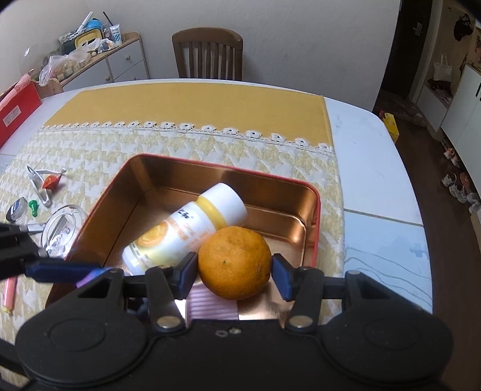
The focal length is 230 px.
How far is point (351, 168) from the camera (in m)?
0.28
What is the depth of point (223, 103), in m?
0.37
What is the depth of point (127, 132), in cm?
33.5
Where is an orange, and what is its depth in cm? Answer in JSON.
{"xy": [234, 258], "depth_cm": 12.7}
